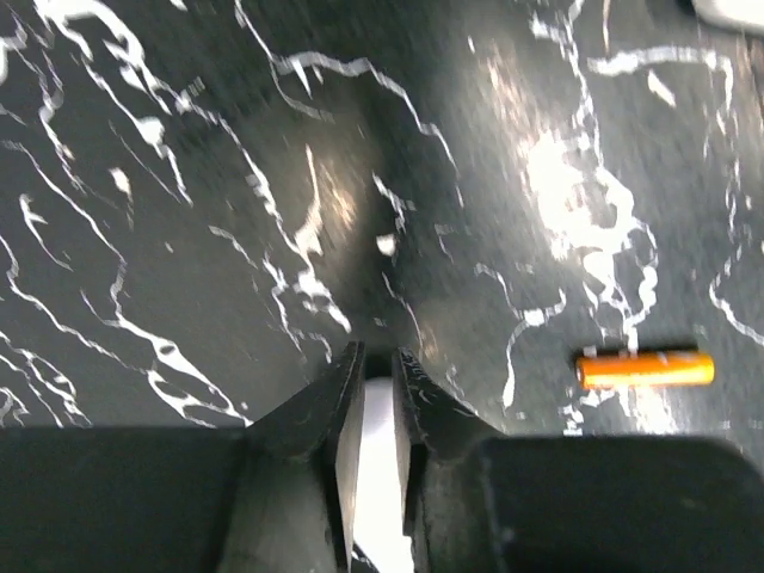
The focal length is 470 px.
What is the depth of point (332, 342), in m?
0.173
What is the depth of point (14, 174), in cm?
15.5
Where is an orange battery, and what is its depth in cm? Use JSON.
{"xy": [651, 369], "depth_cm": 15.9}
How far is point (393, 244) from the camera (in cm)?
15.5
